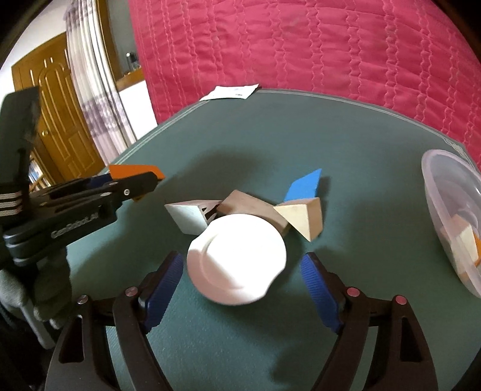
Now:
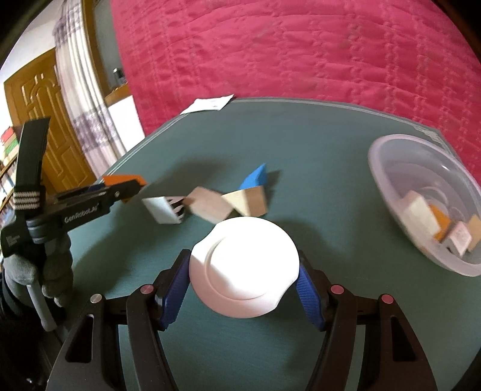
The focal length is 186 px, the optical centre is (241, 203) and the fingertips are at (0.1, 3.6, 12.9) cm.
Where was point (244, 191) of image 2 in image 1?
[305, 205]
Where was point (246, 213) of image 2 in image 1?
[305, 232]
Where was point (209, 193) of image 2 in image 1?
[250, 200]
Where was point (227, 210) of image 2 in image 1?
[280, 224]
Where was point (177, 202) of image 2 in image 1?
[211, 210]
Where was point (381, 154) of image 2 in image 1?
[431, 170]
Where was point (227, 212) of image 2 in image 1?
[281, 226]
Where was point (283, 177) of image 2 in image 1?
[333, 185]
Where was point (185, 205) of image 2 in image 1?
[220, 213]
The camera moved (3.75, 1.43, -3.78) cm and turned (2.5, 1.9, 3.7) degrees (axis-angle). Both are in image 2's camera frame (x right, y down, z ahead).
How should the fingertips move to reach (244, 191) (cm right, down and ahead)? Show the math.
Match in image 1: (305, 205)
Lens distortion: small
Corrected for the turn = (305, 205) rotated by (-2.5, -1.9, -3.7) degrees = (298, 209)
Disparity in x = 298 − 244 = 54 px
Pixels from centre = 298 − 241 = 57 px
Depth = (focal length × move right − pixels from centre × move ahead) / disparity = (186 × 3.75 − 57 × (-3.78)) / 54 = (697.5 − (-215.46)) / 54 = 912.96 / 54 = 16.9 cm
Right of the camera = (x − centre x) × depth / focal length = (244 − 241) × 16.9 / 186 = 0.3 cm
Down from the camera = (y − centre y) × depth / focal length = (191 − 203) × 16.9 / 186 = -1.1 cm
From the fingertips = (right, down, depth) − fingertips = (0.3, -1.1, 16.9) − (0.1, 3.6, 12.9) = (0.2, -4.7, 4.0) cm
Between the fingers? no
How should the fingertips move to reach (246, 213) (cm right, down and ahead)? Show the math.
Match in image 1: (305, 232)
Lens distortion: small
Corrected for the turn = (305, 232) rotated by (-2.5, -1.9, -3.7) degrees = (301, 236)
Disparity in x = 301 − 246 = 55 px
Pixels from centre = 301 − 241 = 60 px
Depth = (focal length × move right − pixels from centre × move ahead) / disparity = (186 × 3.75 − 60 × (-3.78)) / 55 = (697.5 − (-226.8)) / 55 = 924.3 / 55 = 16.8 cm
Right of the camera = (x − centre x) × depth / focal length = (246 − 241) × 16.8 / 186 = 0.5 cm
Down from the camera = (y − centre y) × depth / focal length = (213 − 203) × 16.8 / 186 = 0.9 cm
From the fingertips = (right, down, depth) − fingertips = (0.5, 0.9, 16.8) − (0.1, 3.6, 12.9) = (0.4, -2.7, 3.9) cm
Between the fingers? no
